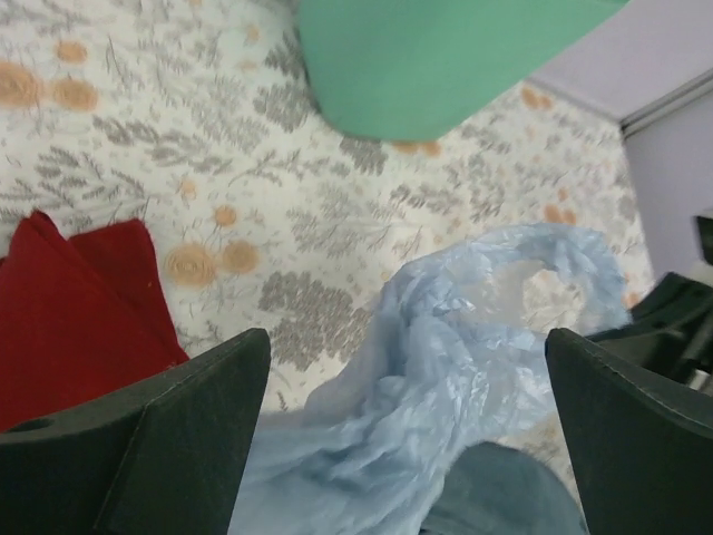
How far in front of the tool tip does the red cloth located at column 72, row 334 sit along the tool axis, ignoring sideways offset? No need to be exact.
around 3 inches
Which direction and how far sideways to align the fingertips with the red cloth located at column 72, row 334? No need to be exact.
left 8 inches
